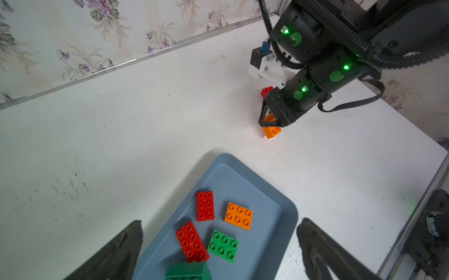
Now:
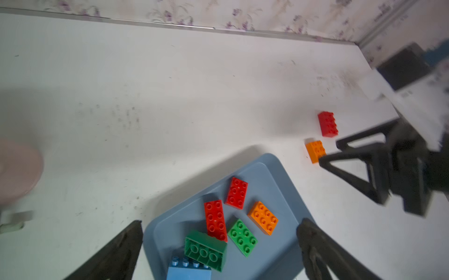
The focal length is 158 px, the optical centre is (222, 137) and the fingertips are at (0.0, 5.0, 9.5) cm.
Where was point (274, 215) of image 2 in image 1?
[247, 209]
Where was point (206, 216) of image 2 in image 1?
[181, 244]
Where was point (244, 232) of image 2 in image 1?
[223, 240]
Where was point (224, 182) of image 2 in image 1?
[191, 200]
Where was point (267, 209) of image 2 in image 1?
[239, 206]
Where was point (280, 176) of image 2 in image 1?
[240, 168]
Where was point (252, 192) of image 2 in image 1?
[221, 196]
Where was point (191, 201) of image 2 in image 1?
[164, 235]
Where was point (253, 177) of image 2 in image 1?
[218, 182]
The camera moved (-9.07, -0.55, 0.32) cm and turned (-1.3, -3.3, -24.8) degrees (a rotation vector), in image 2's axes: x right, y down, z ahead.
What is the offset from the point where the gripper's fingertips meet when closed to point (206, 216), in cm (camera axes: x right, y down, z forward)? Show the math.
In image 1: (181, 244)
Lens distortion: small
With the camera's turn undone = (181, 244) rotated by (1.3, 3.3, 24.8) degrees = (152, 213)
Shift in x = 152 - 206 = -54 px
Pixels from centre = 152 - 222 = -70 px
Depth = (focal length × move right - pixels from centre × move ahead) / shift = (158 × (-9.07) - (-70) × 0.32) / (-54) = (-1433.06 - (-22.4)) / (-54) = -1410.66 / (-54) = 26.1 cm
Right of the camera ≈ -2.5 cm
Down from the camera ≈ 12.3 cm
From the fingertips = (right, down, depth) - fingertips = (-2.5, 12.3, 26.1) - (0.0, 5.0, 9.5) = (-2.5, 7.3, 16.6) cm
Between the fingers? no
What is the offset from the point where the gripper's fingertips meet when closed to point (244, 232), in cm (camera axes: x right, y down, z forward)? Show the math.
In image 1: (223, 240)
Lens distortion: small
With the camera's turn undone = (223, 240) rotated by (1.3, 3.3, 24.8) degrees = (190, 228)
Shift in x = 190 - 244 = -54 px
Pixels from centre = 190 - 222 = -32 px
Depth = (focal length × move right - pixels from centre × move ahead) / shift = (158 × (-9.07) - (-32) × 0.32) / (-54) = (-1433.06 - (-10.24)) / (-54) = -1422.82 / (-54) = 26.3 cm
Right of the camera ≈ 3.8 cm
Down from the camera ≈ 14.9 cm
From the fingertips = (right, down, depth) - fingertips = (3.8, 14.9, 26.3) - (0.0, 5.0, 9.5) = (3.8, 9.9, 16.8) cm
Between the fingers? no
